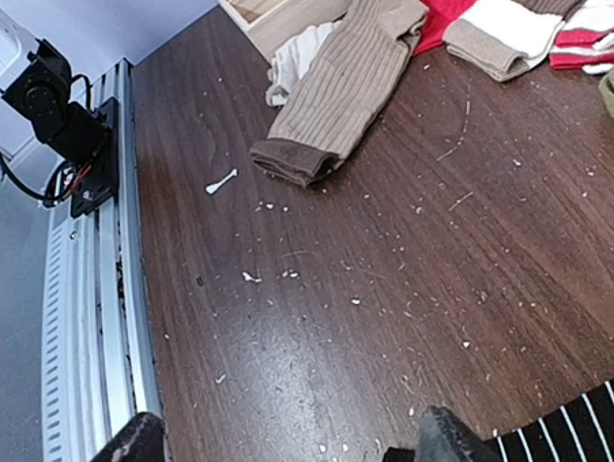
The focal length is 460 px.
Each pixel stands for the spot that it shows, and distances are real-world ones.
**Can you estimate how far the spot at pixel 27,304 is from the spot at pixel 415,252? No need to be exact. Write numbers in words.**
four hundred nine millimetres

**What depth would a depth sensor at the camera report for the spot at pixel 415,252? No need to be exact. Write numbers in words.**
two hundred seventy-one millimetres

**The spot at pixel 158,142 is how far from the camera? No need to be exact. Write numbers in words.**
four hundred seventy-two millimetres

